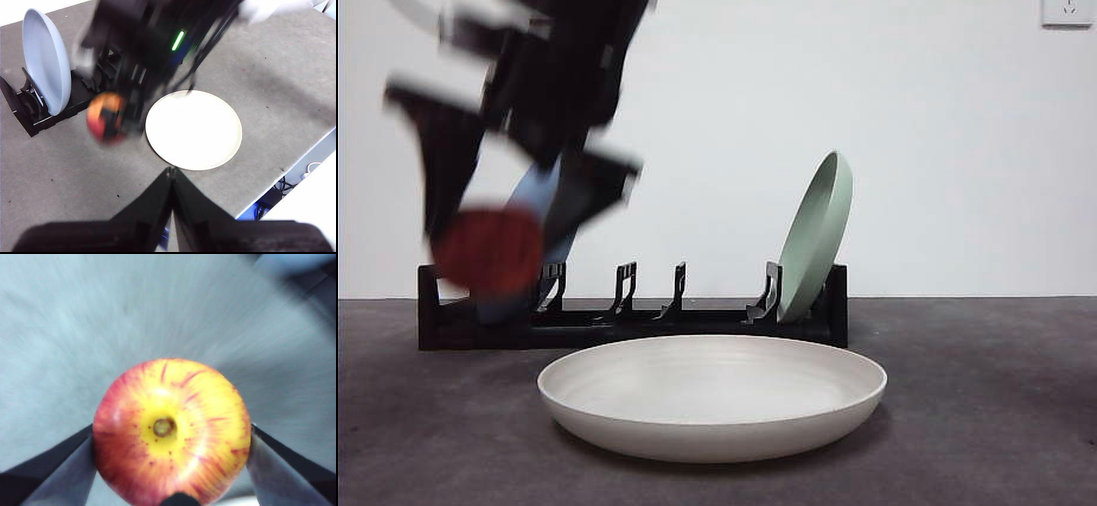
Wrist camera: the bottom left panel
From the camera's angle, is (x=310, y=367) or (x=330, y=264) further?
(x=310, y=367)

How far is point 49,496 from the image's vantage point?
0.073 meters

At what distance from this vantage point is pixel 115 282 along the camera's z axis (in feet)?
0.796

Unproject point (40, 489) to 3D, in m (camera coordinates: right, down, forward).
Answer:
(-0.033, 0.028, 0.069)

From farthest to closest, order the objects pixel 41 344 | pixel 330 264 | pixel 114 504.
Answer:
pixel 41 344, pixel 114 504, pixel 330 264

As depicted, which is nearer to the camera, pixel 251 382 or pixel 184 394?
pixel 184 394

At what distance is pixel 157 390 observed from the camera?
0.099 m

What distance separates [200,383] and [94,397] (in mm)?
159

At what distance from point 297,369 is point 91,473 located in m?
0.177

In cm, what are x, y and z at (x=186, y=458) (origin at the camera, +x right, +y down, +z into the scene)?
(0.7, 2.8, 9.1)

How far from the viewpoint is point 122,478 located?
0.313ft

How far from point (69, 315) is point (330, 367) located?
23.4 cm

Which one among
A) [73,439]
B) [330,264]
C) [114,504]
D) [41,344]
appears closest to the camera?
[73,439]

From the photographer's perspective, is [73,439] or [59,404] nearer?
[73,439]

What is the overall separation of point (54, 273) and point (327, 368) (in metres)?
0.262

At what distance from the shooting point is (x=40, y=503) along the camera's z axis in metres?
0.069

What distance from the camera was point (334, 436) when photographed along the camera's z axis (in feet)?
0.658

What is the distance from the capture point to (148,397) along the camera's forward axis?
9.9 centimetres

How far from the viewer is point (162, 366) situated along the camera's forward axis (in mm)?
107

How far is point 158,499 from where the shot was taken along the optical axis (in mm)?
91

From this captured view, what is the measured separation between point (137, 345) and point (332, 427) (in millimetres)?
175

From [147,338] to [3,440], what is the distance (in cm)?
16.6

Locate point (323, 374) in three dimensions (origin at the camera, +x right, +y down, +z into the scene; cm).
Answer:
(12.6, -0.4, 20.4)
